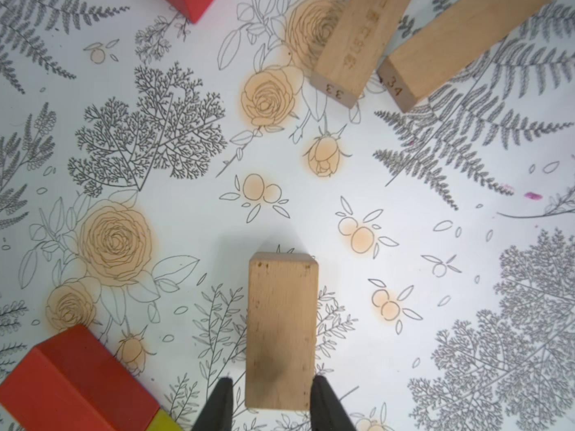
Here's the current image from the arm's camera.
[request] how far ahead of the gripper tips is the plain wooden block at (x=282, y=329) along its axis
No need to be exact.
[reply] 2 centimeters
